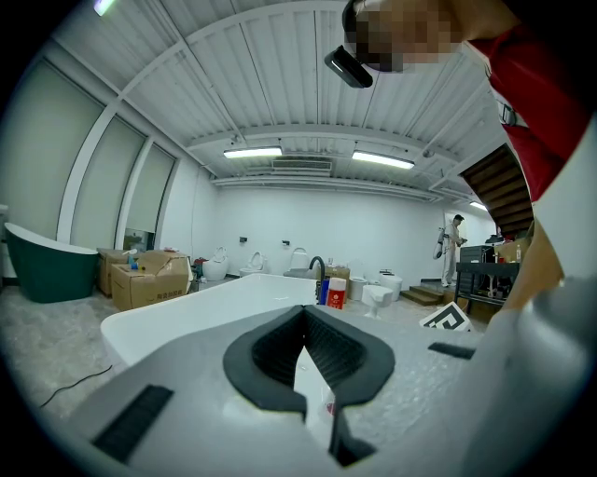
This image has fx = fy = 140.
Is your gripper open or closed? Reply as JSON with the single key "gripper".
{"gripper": "open"}
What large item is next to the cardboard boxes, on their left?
a dark green bathtub with a white inside
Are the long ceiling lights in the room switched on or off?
switched on
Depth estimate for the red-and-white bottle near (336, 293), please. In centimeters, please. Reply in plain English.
The red-and-white bottle near (336, 293) sits about 46 centimetres away.
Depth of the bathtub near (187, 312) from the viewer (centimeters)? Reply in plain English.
Depth: 53 centimetres.
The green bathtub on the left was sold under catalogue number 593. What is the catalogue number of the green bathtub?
593
